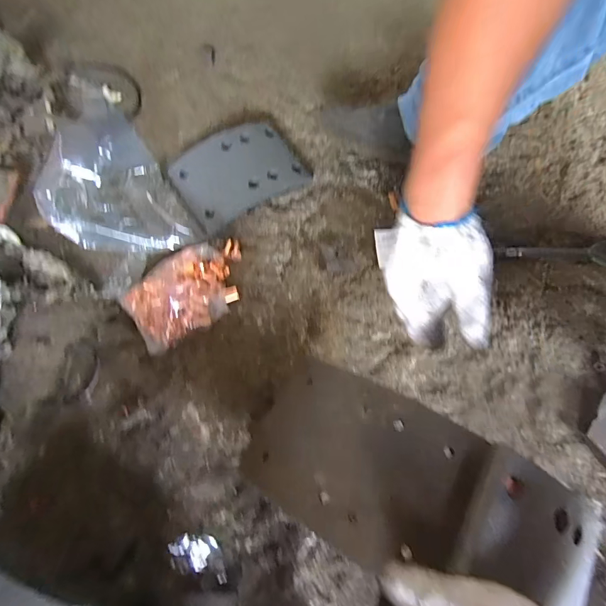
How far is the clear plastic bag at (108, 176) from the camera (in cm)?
51.3
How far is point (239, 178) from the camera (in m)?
0.538
